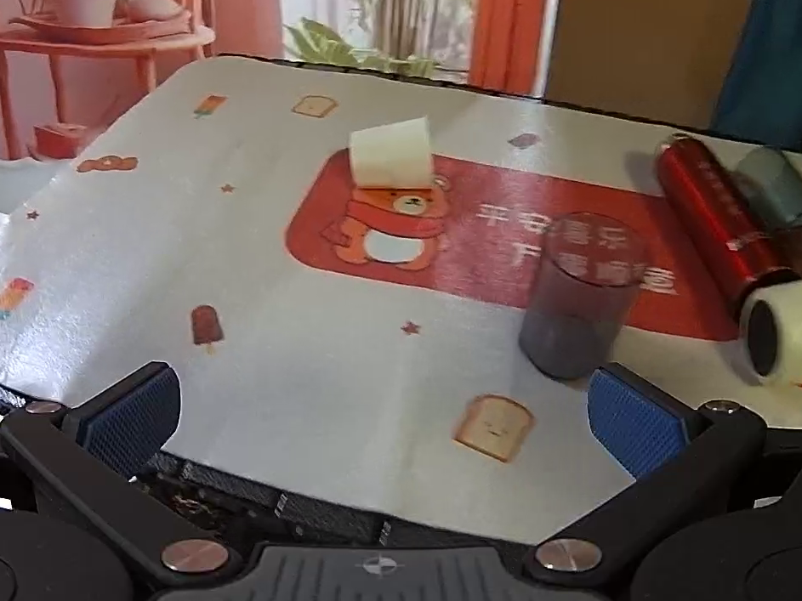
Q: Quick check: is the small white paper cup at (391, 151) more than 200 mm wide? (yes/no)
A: No.
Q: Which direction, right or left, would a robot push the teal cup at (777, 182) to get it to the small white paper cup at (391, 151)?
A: Left.
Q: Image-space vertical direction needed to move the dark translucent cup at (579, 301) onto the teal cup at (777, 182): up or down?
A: Up.
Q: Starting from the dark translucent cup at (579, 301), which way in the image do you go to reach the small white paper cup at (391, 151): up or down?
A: Up.
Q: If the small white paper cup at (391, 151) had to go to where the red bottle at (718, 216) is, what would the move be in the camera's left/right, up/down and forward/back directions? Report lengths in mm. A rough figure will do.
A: 263 mm to the right; 53 mm down; 61 mm back.
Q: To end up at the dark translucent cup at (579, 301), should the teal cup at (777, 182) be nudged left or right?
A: Left.
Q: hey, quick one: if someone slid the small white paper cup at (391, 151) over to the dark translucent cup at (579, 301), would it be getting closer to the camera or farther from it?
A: Closer.
